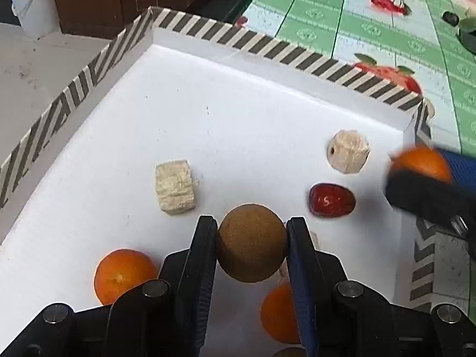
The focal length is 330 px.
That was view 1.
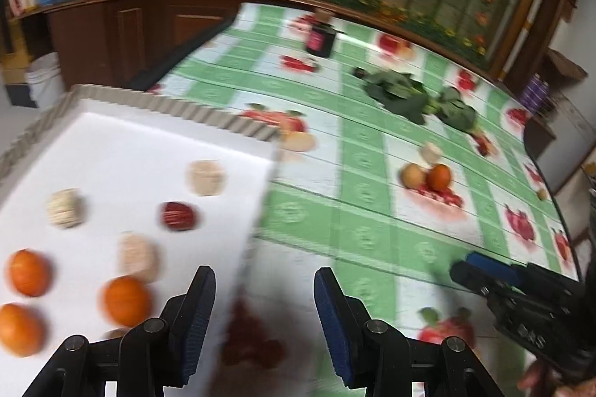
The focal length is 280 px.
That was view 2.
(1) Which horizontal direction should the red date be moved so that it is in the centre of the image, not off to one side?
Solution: right
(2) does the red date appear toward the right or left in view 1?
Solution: right
